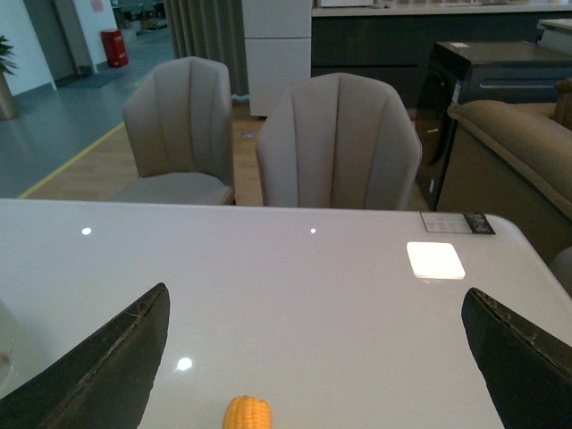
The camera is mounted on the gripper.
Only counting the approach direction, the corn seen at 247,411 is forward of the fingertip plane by 14.1cm.
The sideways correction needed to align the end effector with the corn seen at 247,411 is 4.9cm to the left.
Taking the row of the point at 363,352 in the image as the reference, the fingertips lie above it.
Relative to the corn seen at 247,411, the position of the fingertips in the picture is higher.
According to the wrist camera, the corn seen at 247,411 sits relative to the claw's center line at 28.6cm down.
